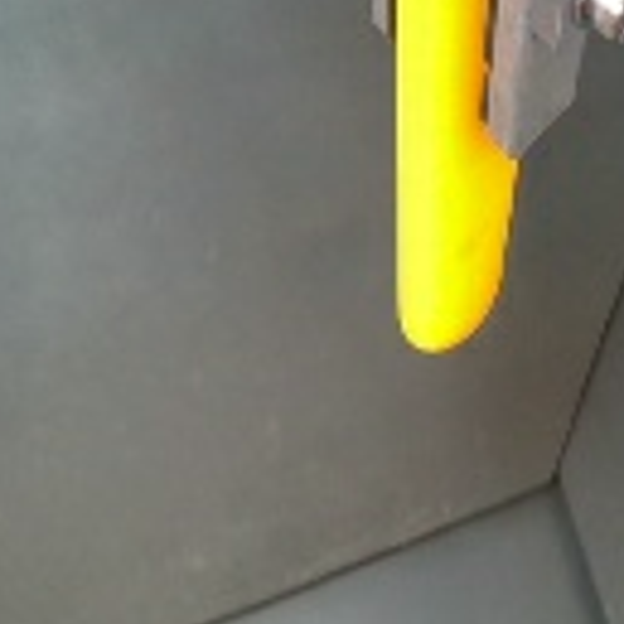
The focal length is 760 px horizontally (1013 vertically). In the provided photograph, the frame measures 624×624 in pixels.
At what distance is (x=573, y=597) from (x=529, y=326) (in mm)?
79

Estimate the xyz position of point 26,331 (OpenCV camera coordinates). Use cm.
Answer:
(-9.5, 0.4, 27.2)

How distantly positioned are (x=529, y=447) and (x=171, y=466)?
0.134 meters

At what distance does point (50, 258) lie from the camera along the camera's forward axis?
0.268 meters

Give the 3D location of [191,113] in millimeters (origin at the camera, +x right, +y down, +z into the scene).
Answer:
(-40, -51, 262)

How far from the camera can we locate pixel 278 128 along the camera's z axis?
0.265 meters

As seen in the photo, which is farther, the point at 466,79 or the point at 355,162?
the point at 355,162

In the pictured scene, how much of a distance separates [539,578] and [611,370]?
0.218 feet

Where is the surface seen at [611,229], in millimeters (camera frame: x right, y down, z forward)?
(115, -23, 279)

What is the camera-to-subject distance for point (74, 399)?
0.910 feet

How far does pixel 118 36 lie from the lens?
256 mm

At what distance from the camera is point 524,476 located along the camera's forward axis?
0.296 m

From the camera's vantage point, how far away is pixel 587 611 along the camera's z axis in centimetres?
28.4

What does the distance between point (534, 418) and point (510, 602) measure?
5.3 cm

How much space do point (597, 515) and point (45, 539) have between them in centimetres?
19.9

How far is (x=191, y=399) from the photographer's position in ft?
0.921

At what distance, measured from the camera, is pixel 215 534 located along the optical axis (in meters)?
0.291

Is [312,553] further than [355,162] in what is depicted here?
Yes

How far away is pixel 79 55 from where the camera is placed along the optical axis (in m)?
0.257

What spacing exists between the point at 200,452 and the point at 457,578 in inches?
4.09

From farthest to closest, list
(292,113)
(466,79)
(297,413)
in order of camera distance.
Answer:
(297,413)
(292,113)
(466,79)

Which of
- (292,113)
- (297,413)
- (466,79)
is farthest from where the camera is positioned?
(297,413)
